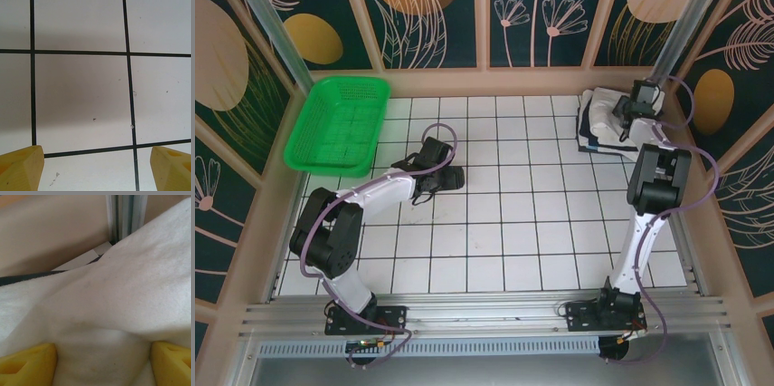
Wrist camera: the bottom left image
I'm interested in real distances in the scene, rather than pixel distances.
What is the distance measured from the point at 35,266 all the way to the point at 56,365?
194mm

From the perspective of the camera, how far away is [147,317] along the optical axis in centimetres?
8.2

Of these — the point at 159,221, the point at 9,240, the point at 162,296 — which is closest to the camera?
the point at 162,296

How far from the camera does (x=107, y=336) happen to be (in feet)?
0.284

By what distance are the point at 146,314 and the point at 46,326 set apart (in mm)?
60

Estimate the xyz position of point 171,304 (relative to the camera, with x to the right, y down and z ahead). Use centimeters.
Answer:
(3.8, 0.7, 7.9)

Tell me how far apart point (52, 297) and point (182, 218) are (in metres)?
0.100

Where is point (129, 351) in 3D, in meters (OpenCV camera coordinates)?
(0.018, 0.033, 0.084)

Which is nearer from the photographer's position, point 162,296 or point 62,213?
point 162,296

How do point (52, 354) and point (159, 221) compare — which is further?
point (159, 221)

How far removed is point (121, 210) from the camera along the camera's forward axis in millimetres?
223

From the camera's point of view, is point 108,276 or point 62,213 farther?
point 62,213

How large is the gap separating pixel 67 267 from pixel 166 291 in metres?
0.198

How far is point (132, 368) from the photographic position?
0.084m

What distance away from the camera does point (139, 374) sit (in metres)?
0.087

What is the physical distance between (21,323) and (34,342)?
0.017 m

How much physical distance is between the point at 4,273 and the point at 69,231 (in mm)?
112

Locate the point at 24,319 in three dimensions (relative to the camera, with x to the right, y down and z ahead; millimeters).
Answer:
(-46, 19, 104)

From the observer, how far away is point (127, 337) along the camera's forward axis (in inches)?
3.37

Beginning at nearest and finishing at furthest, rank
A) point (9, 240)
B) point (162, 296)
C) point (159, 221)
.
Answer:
point (162, 296)
point (159, 221)
point (9, 240)

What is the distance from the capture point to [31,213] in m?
0.192

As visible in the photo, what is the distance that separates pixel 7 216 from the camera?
0.182 meters

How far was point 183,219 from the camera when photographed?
0.102m
